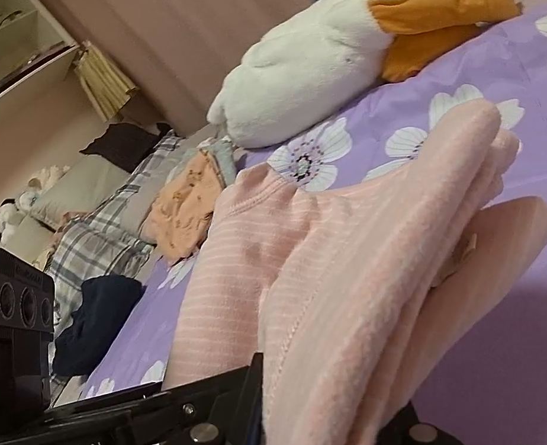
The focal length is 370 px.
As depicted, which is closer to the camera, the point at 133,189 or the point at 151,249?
the point at 151,249

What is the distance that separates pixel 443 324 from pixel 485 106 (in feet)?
0.21

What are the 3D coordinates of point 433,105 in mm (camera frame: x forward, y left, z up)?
(500, -237, 187)

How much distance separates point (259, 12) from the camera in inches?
52.27

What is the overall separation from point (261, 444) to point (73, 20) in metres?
2.24

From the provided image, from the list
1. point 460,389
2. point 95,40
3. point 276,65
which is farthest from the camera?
point 95,40

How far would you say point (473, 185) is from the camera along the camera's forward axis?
0.279ft

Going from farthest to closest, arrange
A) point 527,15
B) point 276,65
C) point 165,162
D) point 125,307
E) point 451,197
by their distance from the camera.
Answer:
point 165,162 → point 125,307 → point 276,65 → point 527,15 → point 451,197

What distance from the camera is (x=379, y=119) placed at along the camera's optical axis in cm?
56.8

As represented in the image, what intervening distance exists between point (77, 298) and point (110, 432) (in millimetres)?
1074

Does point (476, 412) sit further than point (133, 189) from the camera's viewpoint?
No

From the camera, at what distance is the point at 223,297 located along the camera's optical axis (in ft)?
0.56

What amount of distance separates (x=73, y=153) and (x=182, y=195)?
48.69 inches

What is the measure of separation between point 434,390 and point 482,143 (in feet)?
0.61

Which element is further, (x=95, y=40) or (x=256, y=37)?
(x=95, y=40)

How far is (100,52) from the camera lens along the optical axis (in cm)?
154.7

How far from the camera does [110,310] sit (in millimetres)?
861

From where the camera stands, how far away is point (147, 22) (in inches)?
59.50

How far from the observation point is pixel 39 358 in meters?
0.16

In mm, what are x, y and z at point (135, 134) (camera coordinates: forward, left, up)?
(1726, 702, 457)

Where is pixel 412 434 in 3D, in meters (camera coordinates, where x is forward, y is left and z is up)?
(0.070, -0.032, -0.049)

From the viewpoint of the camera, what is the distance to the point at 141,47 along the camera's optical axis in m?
1.62

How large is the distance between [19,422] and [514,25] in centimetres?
66.4
